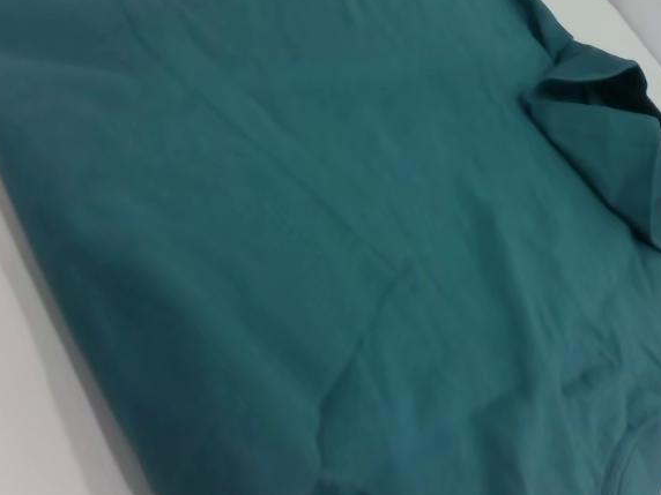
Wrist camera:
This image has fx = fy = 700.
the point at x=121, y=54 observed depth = 10.1 inches
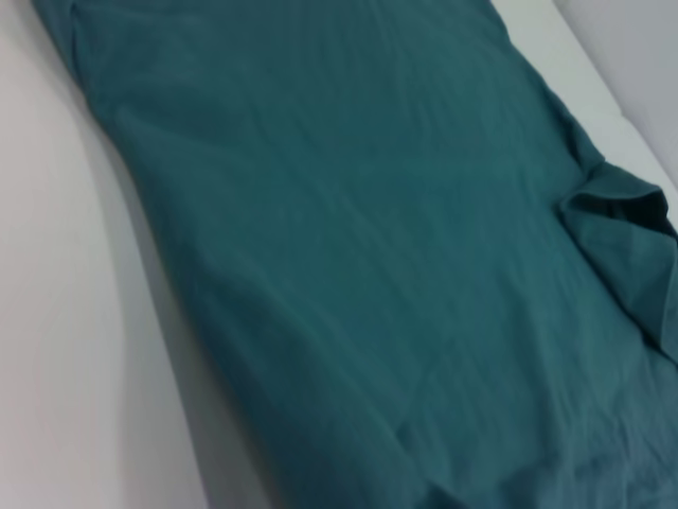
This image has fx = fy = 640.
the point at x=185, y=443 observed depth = 7.9 inches
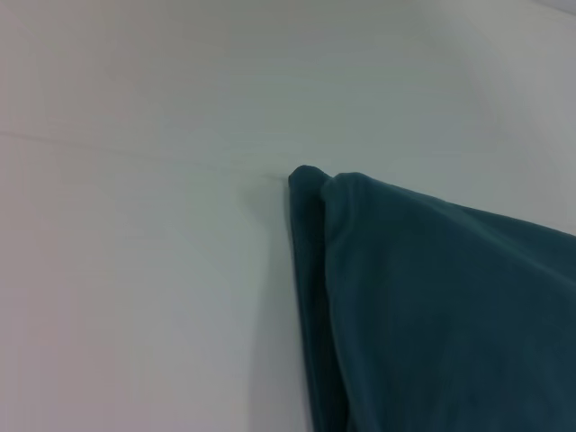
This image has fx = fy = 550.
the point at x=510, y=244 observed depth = 14.5 inches
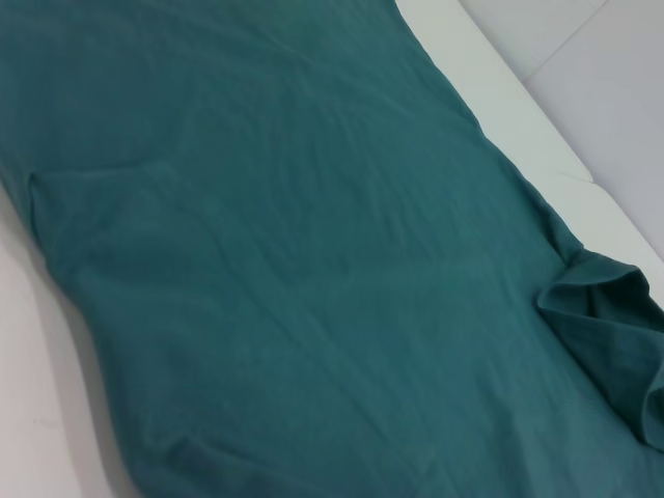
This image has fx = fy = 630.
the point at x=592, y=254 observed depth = 21.2 inches
